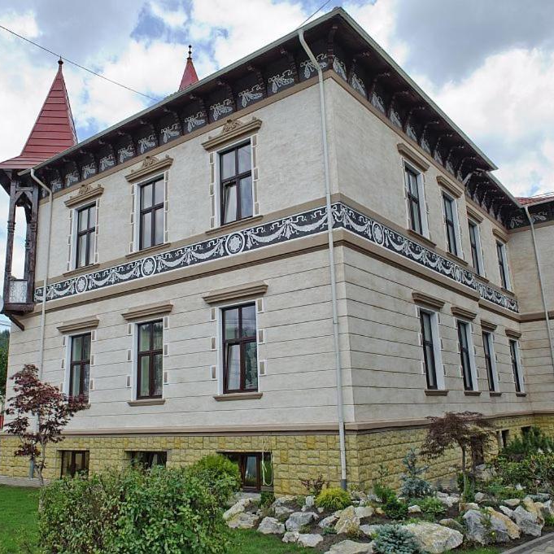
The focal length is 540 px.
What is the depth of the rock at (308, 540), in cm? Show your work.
Edge pixels: (297, 539), (323, 540)
True size ≈ 36.9 cm
Apparent size = √((323 − 297)² + (540 − 539)²) = 26 px
Distance = focal length × true size / apparent size = 540 × 36.9 / 26 = 766.4 cm
